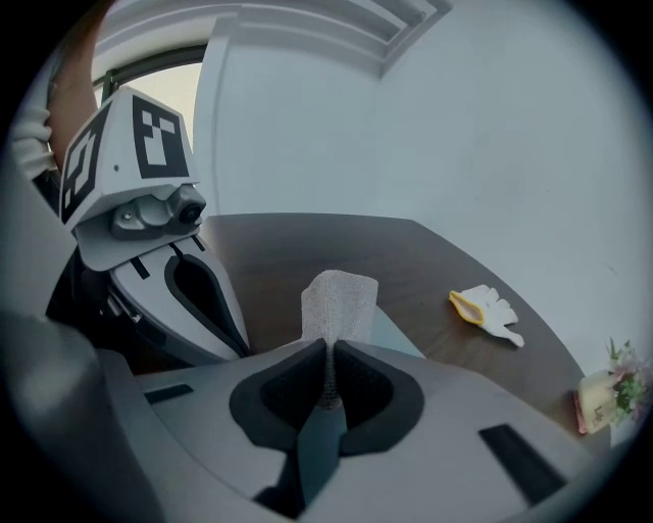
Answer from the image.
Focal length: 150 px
Query: Find the depth of the point at (337, 256). Use mm.
Result: approximately 296mm
Query: Find the depth of the point at (230, 153). Use mm.
Result: approximately 686mm
Query: Find the depth of the point at (351, 151). Use mm.
Result: approximately 869mm
